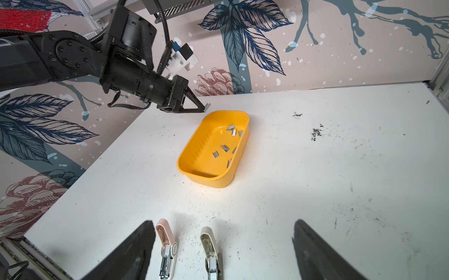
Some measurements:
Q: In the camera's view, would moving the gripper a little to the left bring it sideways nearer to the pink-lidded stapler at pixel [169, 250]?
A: Yes
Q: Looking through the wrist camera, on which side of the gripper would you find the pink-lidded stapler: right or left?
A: Left
